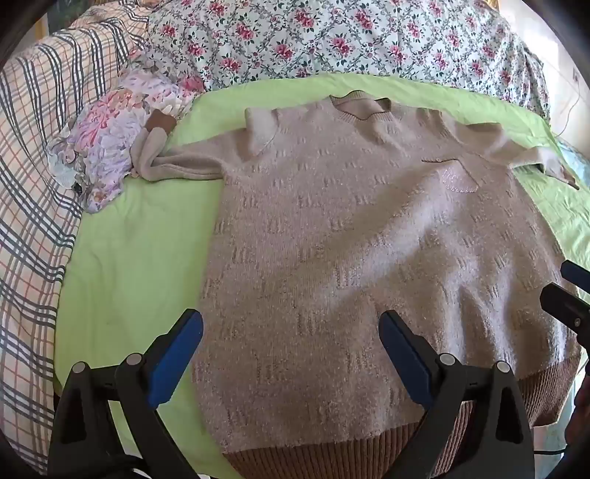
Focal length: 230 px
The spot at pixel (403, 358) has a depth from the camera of 78 millimetres.
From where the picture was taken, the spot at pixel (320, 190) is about 287 millimetres away.
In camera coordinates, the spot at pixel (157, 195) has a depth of 325 millimetres.
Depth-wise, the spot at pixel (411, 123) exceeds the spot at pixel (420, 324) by 220 millimetres.
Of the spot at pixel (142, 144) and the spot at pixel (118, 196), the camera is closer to the spot at pixel (118, 196).
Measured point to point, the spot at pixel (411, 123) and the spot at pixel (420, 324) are 419 millimetres apart.
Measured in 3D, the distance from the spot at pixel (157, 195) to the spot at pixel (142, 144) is 216 millimetres.
